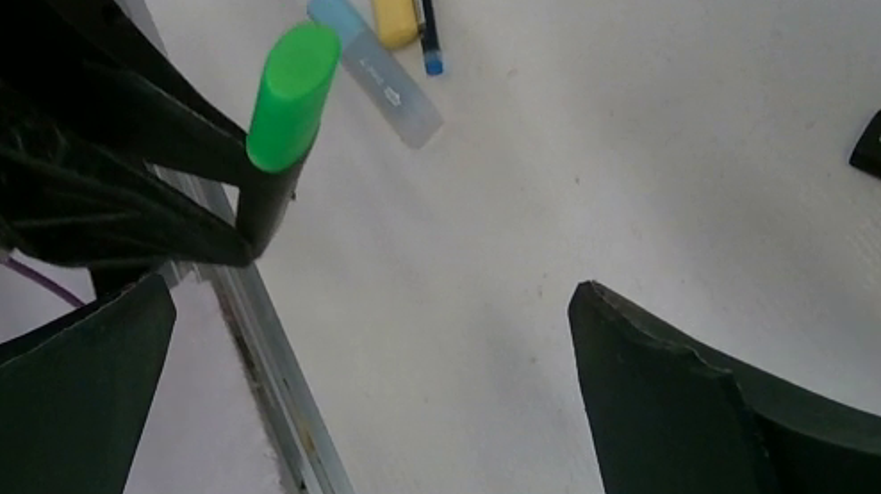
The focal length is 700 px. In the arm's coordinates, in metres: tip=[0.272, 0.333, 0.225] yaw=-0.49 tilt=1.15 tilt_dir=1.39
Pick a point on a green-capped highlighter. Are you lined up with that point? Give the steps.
Green-capped highlighter: at (289, 109)
Going straight down, the gripper lands at: (634, 317)
Error right in the image ~ -0.019 m
Error up in the image ~ 0.043 m
Image right, in the arm's axes = (cos(yaw), sin(yaw)) = (cos(-0.49), sin(-0.49)) = (0.882, -0.471)
Image up, in the arm's axes = (-sin(yaw), cos(yaw)) = (0.471, 0.882)
Move = error right * image right + error up * image up = -0.019 * (0.882, -0.471) + 0.043 * (0.471, 0.882) = (0.003, 0.047) m
Target = tip + move = (0.272, 0.333) + (0.003, 0.047) = (0.275, 0.380) m
Length of the move = sqrt(0.003**2 + 0.047**2) = 0.047 m
Lined up (within 0.02 m)? 0.047 >= 0.02, so no
